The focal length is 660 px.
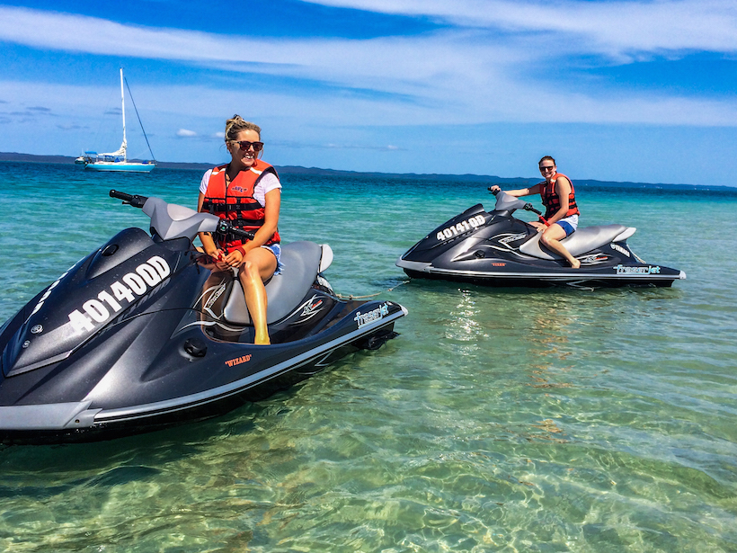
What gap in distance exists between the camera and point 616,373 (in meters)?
5.13

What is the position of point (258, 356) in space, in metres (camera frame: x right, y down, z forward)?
(-0.67, 0.49, 4.01)

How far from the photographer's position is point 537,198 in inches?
1966

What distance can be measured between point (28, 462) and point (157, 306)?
1.03 metres

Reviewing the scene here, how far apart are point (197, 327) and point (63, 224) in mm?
12802

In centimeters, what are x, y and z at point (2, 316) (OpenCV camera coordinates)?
(-338, 37, 612)

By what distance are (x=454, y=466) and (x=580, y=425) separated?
1032mm

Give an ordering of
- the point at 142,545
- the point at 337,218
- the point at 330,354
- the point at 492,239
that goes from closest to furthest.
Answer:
the point at 142,545 → the point at 330,354 → the point at 492,239 → the point at 337,218

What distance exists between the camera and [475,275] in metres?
8.19

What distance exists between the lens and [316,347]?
463cm

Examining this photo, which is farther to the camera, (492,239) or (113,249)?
(492,239)

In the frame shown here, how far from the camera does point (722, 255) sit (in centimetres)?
1408

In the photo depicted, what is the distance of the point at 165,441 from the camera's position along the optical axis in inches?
148

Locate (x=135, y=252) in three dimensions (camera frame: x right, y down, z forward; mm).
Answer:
(-1312, -136, 3725)

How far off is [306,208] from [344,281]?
1687cm

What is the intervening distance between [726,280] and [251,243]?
8.62m

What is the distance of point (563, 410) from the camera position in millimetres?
4323

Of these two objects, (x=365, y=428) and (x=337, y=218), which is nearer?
(x=365, y=428)

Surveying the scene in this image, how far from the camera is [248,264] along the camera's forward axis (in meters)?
4.31

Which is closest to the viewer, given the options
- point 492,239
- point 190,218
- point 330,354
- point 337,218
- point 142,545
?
point 142,545

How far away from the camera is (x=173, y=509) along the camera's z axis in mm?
3053

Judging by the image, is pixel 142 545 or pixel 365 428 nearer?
pixel 142 545

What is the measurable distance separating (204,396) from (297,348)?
916mm
